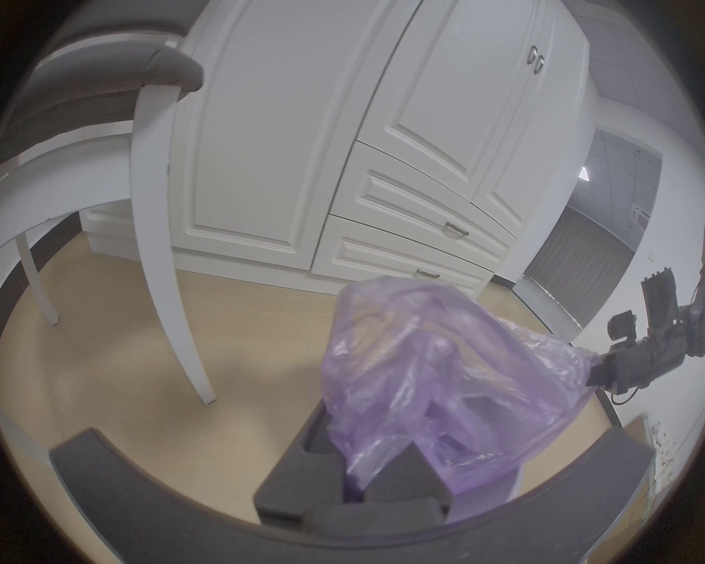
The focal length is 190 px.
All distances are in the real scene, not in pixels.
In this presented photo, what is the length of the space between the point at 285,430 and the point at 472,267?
2.633 feet

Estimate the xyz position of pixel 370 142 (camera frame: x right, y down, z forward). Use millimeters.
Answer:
(41, -311, 365)

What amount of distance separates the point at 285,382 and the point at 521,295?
280.5 cm

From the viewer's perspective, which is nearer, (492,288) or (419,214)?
(419,214)

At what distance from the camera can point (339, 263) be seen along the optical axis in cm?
55.2

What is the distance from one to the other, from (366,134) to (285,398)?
57.6 centimetres

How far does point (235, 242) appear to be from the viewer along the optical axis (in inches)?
17.29

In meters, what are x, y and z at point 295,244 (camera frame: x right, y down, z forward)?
(-0.150, -0.101, 0.487)

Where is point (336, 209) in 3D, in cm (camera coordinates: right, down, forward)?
(-3.9, -18.0, 45.0)

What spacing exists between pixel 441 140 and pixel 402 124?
0.118 metres

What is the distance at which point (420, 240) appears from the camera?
1.830 feet

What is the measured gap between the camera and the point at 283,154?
345 mm

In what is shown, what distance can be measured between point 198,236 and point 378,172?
47.9 centimetres

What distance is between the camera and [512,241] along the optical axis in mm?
659

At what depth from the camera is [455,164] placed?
1.403ft

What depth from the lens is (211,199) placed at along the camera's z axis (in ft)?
1.179

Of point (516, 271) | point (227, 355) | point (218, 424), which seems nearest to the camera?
point (218, 424)

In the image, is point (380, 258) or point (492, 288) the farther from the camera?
point (492, 288)

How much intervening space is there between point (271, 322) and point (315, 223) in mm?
276

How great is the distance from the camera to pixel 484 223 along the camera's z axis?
563mm

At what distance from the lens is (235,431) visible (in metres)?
0.240

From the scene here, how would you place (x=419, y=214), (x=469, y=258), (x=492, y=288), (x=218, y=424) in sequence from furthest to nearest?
(x=492, y=288), (x=469, y=258), (x=419, y=214), (x=218, y=424)

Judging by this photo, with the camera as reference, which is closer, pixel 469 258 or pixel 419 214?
pixel 419 214
